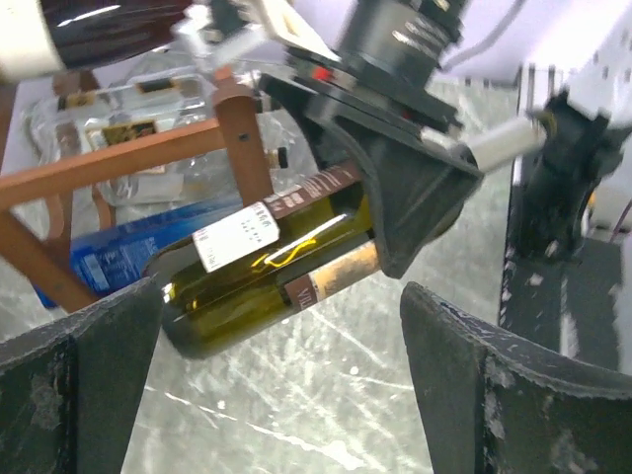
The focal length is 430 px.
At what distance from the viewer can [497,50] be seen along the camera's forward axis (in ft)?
2.356

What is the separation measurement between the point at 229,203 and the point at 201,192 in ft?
0.487

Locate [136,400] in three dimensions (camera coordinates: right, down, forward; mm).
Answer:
(-54, 49, 124)

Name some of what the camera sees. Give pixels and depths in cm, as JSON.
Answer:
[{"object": "wine bottle", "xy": [265, 267], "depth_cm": 23.8}]

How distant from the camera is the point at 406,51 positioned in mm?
219

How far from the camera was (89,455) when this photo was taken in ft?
0.312

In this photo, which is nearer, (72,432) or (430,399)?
(72,432)

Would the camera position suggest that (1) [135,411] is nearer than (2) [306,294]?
Yes

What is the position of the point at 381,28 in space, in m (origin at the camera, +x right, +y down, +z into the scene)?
(0.033, -0.105, 0.216)

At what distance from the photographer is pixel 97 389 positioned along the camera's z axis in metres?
0.099

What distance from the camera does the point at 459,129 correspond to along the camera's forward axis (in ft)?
0.792

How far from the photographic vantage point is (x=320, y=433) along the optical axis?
0.412 m

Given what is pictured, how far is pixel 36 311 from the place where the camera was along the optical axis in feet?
1.685

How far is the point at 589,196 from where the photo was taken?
48.9 cm

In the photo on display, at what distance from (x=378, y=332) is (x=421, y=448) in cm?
12.1

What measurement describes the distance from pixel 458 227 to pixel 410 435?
25.9 cm

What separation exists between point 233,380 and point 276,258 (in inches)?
10.21

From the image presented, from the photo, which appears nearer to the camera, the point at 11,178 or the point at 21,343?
the point at 21,343
